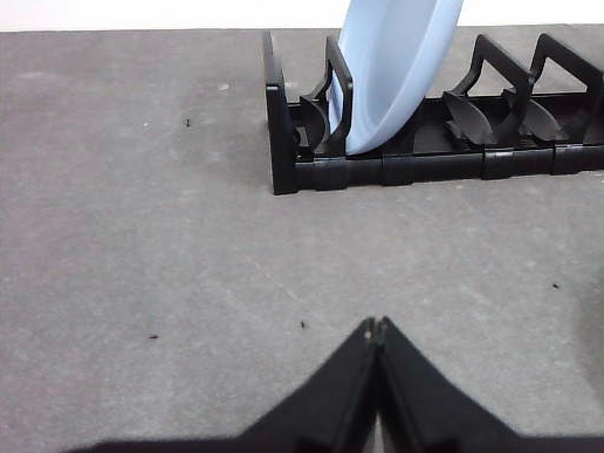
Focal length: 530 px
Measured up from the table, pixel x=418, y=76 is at 0.09 m.
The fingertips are 0.11 m off the table.
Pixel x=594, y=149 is 0.02 m above the table.
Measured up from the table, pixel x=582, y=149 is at 0.02 m.
